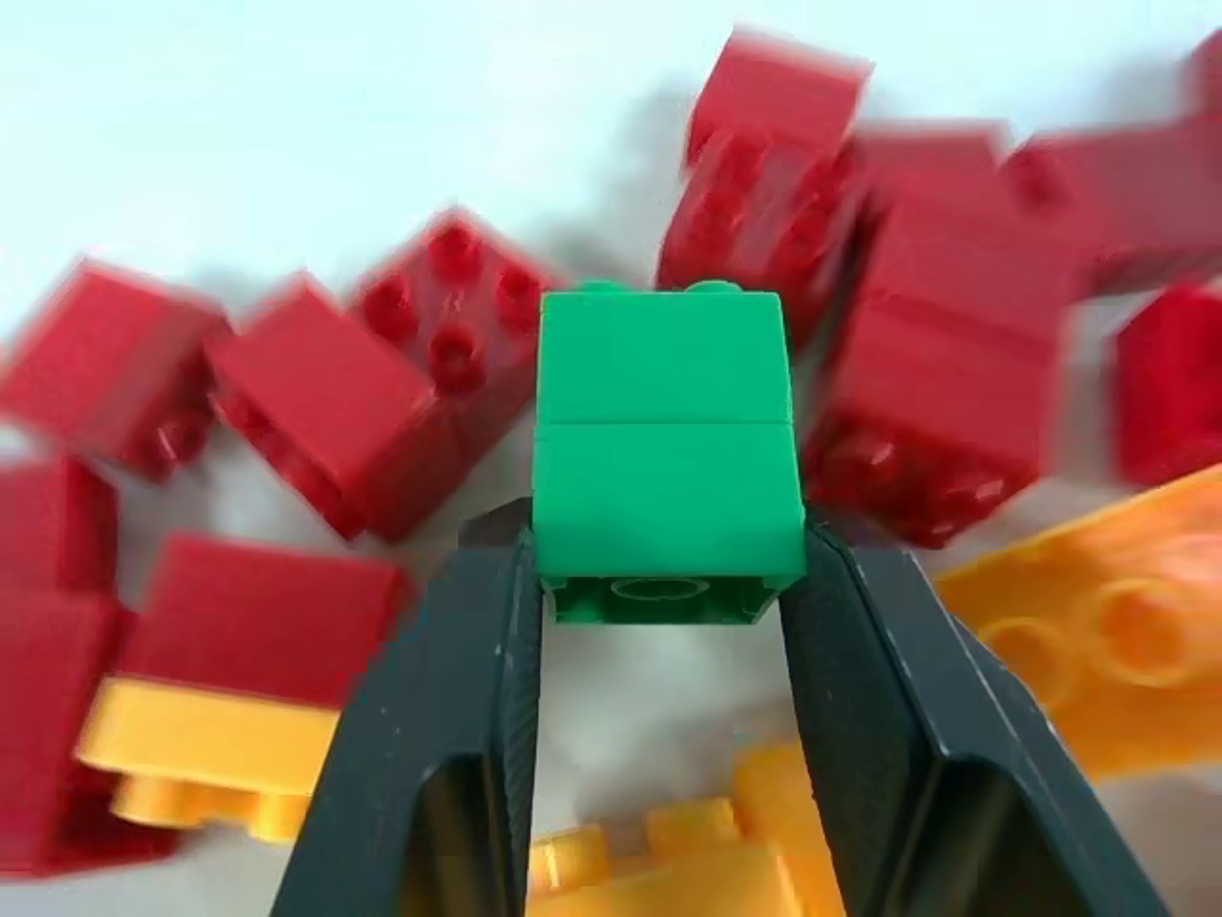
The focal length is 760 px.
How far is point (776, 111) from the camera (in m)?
0.15
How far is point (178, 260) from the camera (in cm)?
15.0
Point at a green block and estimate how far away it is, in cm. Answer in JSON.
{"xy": [665, 455], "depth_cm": 8.8}
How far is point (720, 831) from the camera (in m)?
0.10
